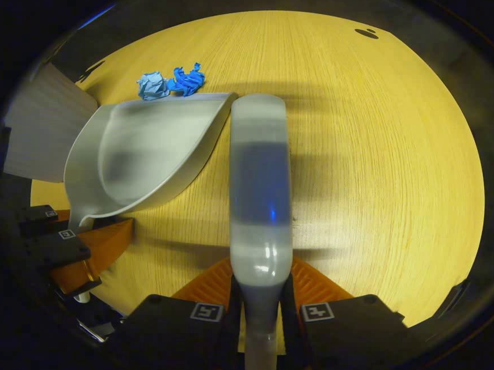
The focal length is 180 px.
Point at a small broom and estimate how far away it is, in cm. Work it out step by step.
Pixel: (259, 183)
Edges: (230, 241), (291, 239)
Span in the image = √((291 - 230)² + (241 - 239)²) = 61 px
Actual span ≈ 3.3 cm
Distance from the camera = focal length × actual span / span in the image = 180 × 3.3 / 61 = 9.7 cm
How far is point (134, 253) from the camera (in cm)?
15.6
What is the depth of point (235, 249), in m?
0.093
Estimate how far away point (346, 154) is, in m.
0.154
